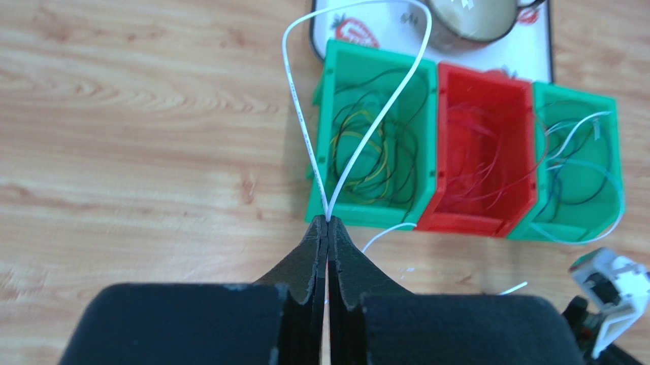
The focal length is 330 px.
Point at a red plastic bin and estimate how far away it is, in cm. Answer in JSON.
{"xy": [484, 199], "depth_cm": 41.8}
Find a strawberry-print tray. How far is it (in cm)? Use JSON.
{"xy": [384, 26], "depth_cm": 42.9}
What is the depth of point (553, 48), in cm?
49.5
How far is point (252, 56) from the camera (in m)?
0.386
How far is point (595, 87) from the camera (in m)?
0.502
